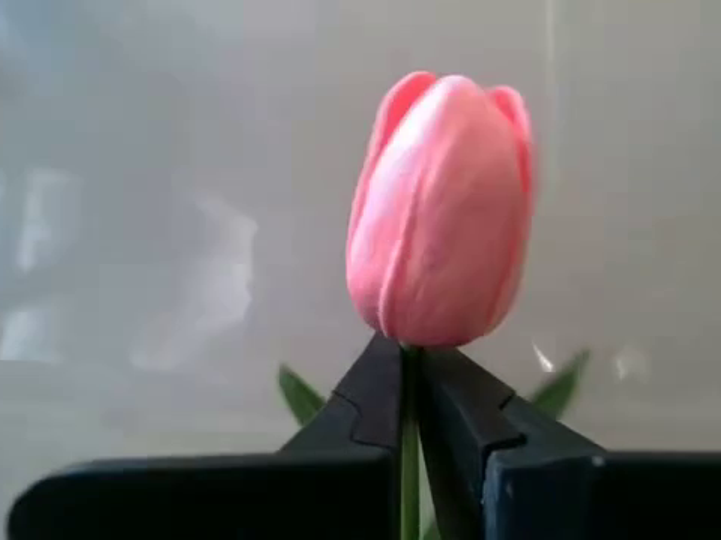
I'd like the distance from the camera to the surface at (576,270). Answer: The depth of the surface at (576,270) is 197 mm.
I'd like the distance from the camera to the surface at (256,228). Answer: The depth of the surface at (256,228) is 225 mm.
I'd like the distance from the camera to the surface at (400,341). Answer: The depth of the surface at (400,341) is 96 mm.
